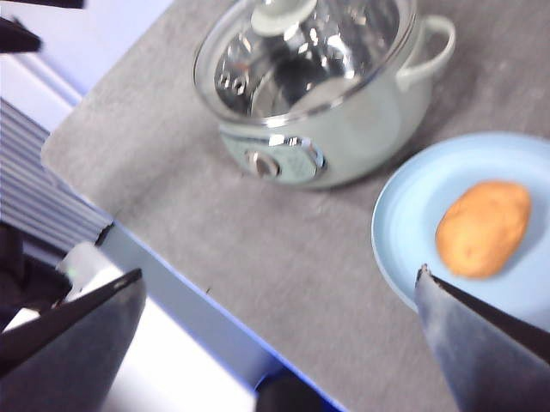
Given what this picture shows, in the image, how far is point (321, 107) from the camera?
1.120 ft

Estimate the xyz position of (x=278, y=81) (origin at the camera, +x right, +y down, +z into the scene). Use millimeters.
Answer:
(-5, -166, 520)

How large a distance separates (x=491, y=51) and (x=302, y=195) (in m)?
0.28

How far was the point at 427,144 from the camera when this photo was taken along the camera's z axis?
437 millimetres

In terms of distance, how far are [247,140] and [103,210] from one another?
1.081 ft

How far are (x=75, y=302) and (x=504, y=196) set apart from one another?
1.060ft

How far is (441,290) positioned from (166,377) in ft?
1.34

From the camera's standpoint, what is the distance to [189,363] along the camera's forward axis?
0.44 m

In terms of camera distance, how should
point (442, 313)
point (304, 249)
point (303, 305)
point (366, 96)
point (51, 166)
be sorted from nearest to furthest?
point (442, 313) → point (366, 96) → point (303, 305) → point (304, 249) → point (51, 166)

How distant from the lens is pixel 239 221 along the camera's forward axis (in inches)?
19.24

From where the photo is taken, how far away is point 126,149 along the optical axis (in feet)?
2.14

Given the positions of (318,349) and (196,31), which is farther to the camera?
(196,31)

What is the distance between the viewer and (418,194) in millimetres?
404

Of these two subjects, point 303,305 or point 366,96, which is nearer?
point 366,96

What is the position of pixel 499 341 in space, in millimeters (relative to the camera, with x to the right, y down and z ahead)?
(51, 32, 91)

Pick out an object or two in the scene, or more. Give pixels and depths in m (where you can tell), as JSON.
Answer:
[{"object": "blue strip", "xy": [190, 308]}, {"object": "plate", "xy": [412, 215], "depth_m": 0.397}]

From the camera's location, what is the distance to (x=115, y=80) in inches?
30.78

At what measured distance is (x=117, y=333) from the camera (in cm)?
11.0
